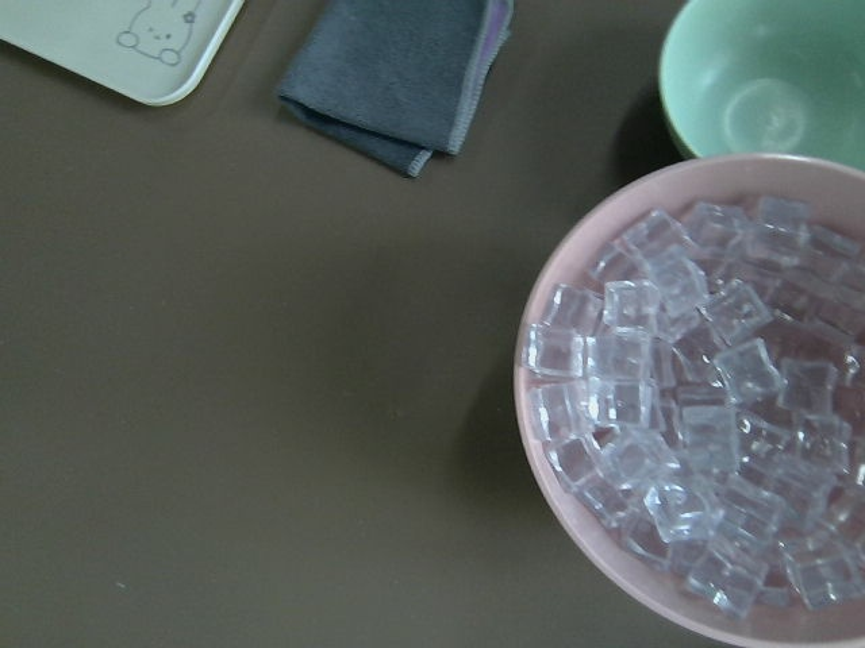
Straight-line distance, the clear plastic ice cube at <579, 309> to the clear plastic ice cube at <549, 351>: 2.6 centimeters.
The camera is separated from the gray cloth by 40.5 centimeters.
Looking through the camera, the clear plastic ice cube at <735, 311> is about 30.9 centimeters away.
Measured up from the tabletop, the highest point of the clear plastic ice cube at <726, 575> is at 8.3 centimeters.
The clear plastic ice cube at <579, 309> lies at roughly 28.7 centimeters from the camera.
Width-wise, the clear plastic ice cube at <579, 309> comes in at 1.8 centimeters.
